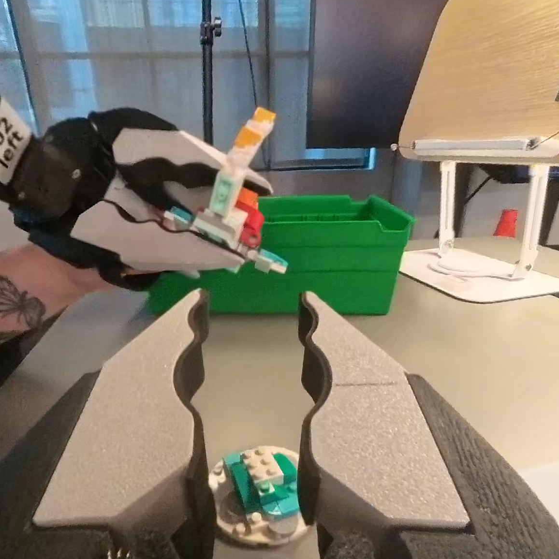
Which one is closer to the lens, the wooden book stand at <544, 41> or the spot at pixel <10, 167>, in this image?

spot at pixel <10, 167>

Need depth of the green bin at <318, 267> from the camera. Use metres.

0.409

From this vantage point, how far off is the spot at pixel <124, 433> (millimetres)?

73

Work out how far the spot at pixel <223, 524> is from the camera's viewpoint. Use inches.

6.8

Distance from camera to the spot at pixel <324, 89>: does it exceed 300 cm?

No

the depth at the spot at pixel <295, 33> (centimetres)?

273.5

